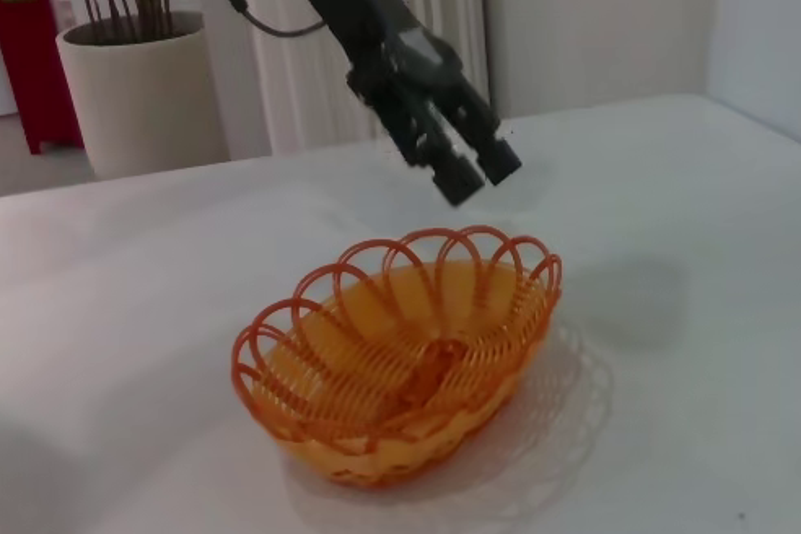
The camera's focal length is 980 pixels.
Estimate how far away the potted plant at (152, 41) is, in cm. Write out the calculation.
Real span: about 27.5 cm
Edge pixels: (62, 59), (201, 32)
Span in pixels = sqrt((201 - 62)^2 + (59 - 32)^2) = 142 px
Depth = focal length * real span / span in pixels = 980 * 27.5 / 142 = 189.8 cm
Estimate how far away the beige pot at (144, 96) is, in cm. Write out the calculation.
Real span: about 28.5 cm
Edge pixels: (75, 108), (213, 81)
Span in pixels = sqrt((213 - 75)^2 + (108 - 81)^2) = 141 px
Depth = focal length * real span / span in pixels = 980 * 28.5 / 141 = 198.1 cm
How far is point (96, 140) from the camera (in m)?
2.029
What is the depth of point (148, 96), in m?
1.952
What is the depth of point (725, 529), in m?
0.357
